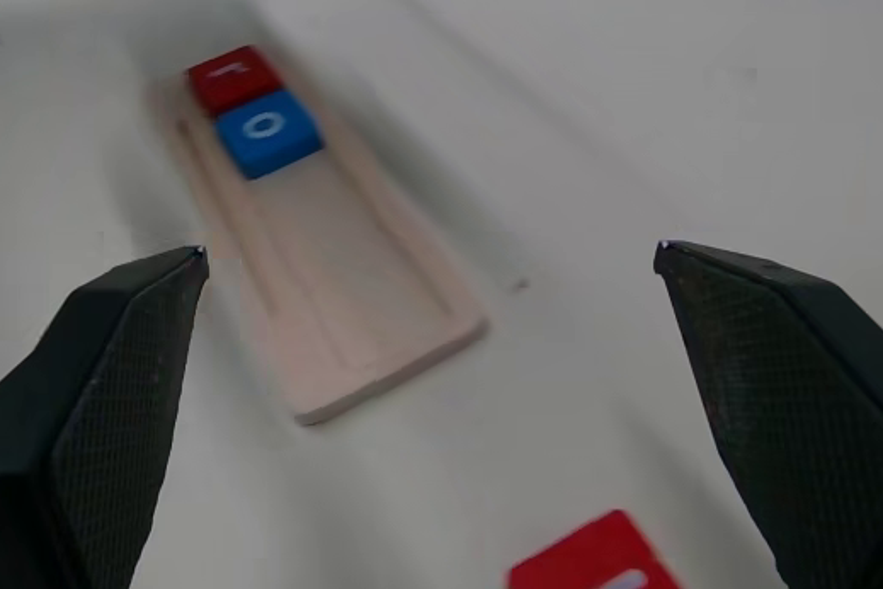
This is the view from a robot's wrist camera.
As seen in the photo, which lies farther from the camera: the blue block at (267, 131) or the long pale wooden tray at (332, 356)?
blue block
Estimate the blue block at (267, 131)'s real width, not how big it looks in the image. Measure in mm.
32
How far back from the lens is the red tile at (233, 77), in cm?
26.8
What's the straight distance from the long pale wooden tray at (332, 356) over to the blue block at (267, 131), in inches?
3.5
